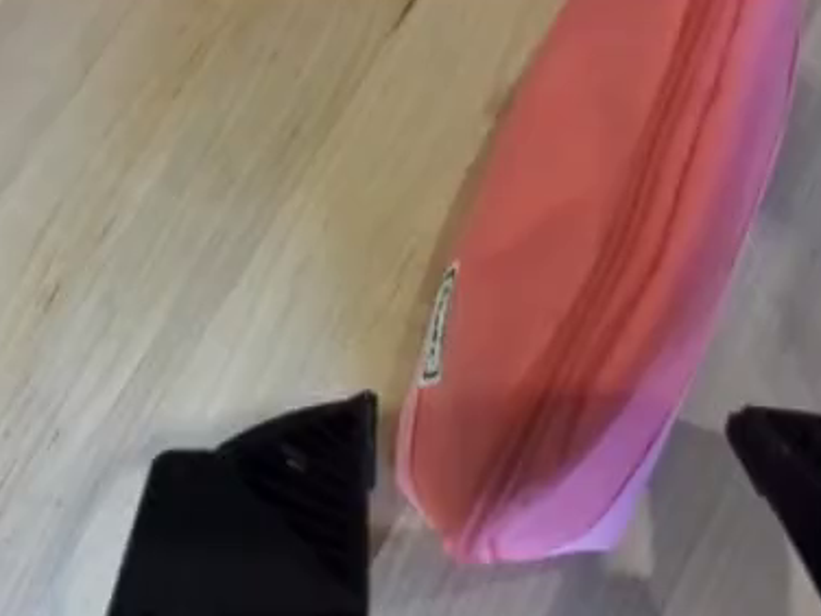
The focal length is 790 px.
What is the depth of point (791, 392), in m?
0.276
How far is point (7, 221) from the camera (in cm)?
29.1
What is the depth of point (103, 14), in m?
0.307
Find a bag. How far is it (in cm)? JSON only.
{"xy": [636, 140], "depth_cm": 20.2}
